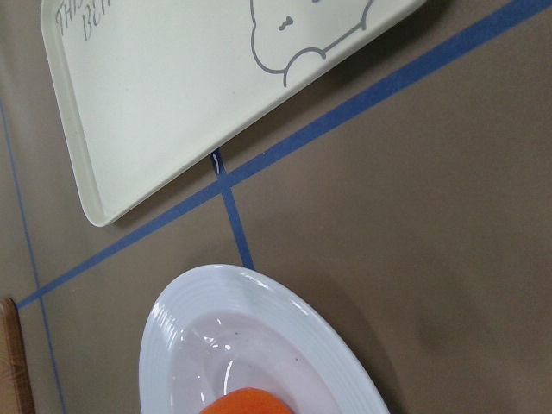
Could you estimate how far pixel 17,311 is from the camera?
0.599 meters, roughly.
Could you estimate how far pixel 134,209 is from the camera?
0.364 meters, roughly.
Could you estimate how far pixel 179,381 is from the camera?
0.298 meters, roughly.
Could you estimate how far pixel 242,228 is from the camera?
0.275 meters, roughly.
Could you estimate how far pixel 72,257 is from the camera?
0.458 meters, roughly.
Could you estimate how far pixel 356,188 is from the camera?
0.216 meters, roughly.
